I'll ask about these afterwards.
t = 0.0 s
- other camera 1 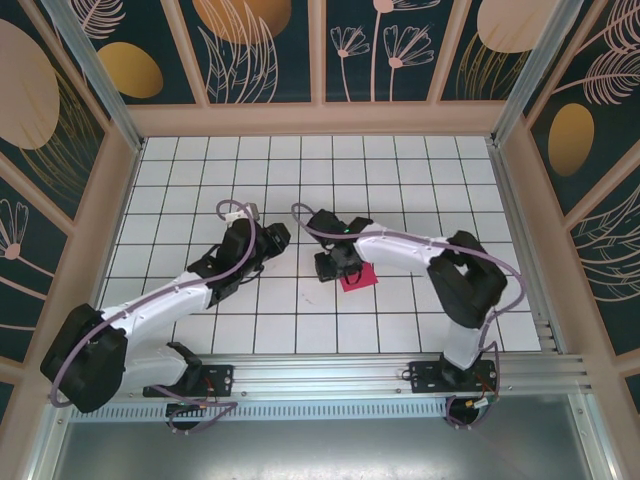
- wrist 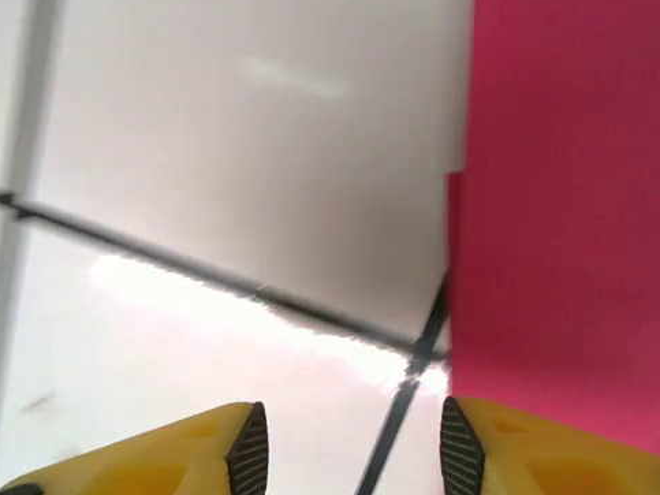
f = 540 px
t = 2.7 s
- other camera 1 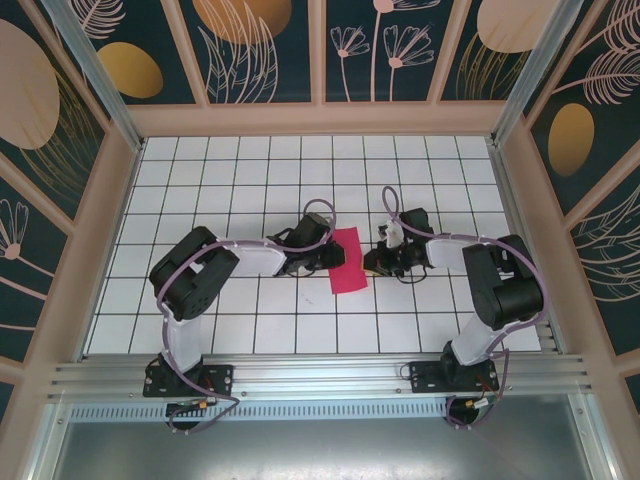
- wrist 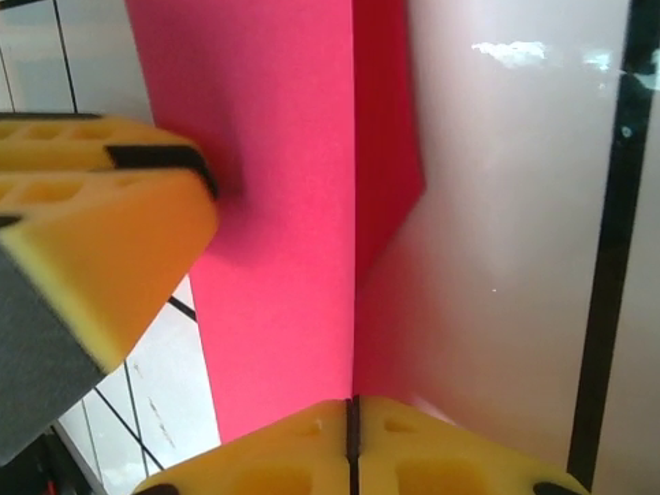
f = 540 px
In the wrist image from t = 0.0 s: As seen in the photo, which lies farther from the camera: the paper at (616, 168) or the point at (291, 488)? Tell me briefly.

That would be the point at (291, 488).

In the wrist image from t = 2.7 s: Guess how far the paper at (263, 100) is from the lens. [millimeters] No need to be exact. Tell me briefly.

103 mm or so.

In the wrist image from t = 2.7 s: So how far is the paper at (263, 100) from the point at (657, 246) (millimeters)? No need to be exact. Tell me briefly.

Close to 71 mm.

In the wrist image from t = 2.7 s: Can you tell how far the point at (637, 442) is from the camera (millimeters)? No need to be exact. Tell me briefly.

About 72 mm.

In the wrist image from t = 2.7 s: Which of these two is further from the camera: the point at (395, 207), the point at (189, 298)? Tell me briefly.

Looks like the point at (189, 298).

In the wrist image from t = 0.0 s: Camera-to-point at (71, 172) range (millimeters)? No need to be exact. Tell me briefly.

Roughly 122 mm.

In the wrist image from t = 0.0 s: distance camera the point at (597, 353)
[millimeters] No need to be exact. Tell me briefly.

116 mm or so.

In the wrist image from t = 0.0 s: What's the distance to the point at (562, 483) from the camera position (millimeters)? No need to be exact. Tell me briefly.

72 mm or so.

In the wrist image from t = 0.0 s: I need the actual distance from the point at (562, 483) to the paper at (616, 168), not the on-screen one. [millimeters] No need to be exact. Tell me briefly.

Approximately 62 mm.

